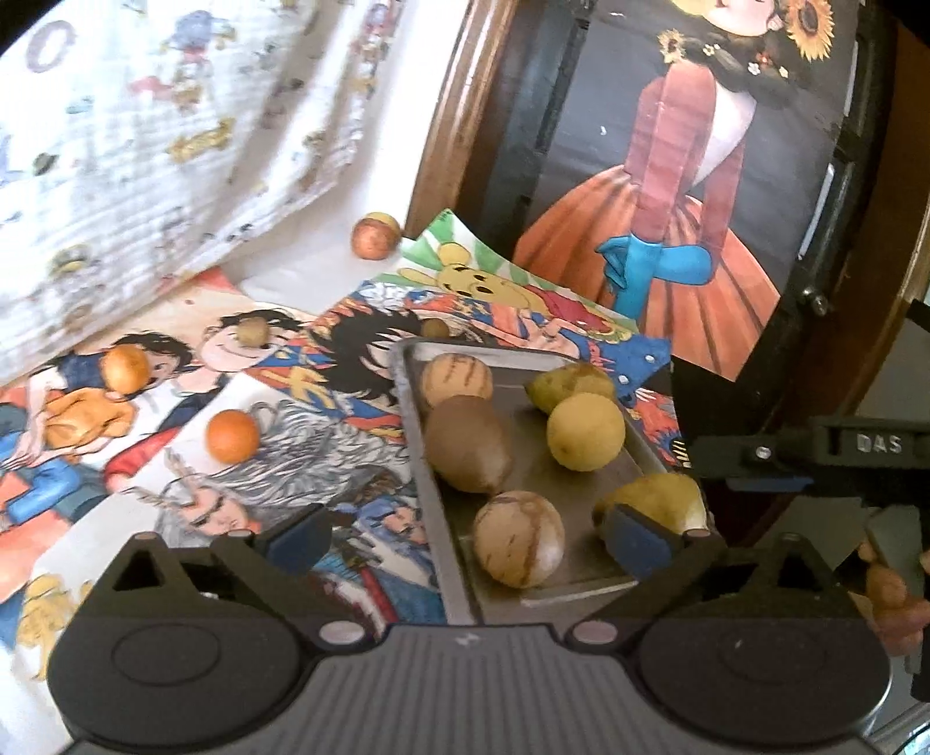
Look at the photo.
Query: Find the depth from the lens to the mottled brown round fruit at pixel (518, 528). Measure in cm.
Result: 20.2 centimetres
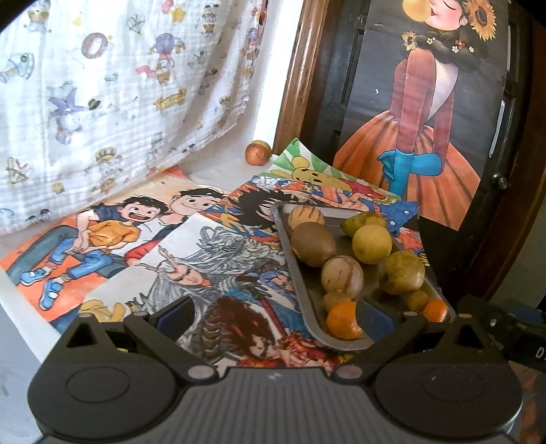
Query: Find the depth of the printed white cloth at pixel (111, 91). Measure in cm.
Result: 23.0 centimetres
